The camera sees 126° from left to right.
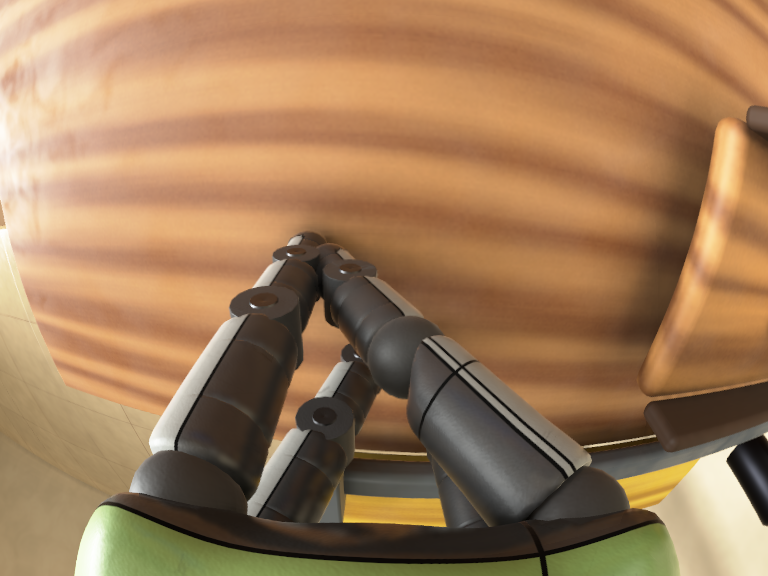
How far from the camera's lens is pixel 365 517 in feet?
0.69

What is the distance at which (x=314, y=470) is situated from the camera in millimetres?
80

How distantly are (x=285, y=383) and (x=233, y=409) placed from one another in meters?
0.02

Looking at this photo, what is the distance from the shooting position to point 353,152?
0.405ft

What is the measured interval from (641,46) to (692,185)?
0.07 m

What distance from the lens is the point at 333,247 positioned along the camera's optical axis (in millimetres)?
119

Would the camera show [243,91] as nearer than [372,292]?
No

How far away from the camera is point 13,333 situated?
4.217ft

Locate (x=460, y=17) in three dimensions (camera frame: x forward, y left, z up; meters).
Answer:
(0.098, -0.028, 0.098)

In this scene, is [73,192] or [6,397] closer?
[73,192]

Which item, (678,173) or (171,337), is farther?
(171,337)

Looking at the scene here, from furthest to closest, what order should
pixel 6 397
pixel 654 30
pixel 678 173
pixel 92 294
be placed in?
pixel 6 397
pixel 92 294
pixel 678 173
pixel 654 30

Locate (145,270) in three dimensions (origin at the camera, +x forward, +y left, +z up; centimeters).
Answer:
(14.9, 12.1, 0.9)

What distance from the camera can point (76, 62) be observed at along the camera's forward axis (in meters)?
0.10

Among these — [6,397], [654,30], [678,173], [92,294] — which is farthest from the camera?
[6,397]

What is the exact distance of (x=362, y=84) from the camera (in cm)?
11.2

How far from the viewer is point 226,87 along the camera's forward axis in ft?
0.36

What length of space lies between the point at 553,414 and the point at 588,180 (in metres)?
0.14

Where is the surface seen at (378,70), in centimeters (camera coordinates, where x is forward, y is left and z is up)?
(10.9, 0.2, 7.8)

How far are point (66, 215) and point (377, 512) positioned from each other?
0.27 meters

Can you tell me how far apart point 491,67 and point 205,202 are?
12.7 cm

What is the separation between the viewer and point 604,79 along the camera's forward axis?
103 millimetres

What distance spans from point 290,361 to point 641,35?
0.584 ft
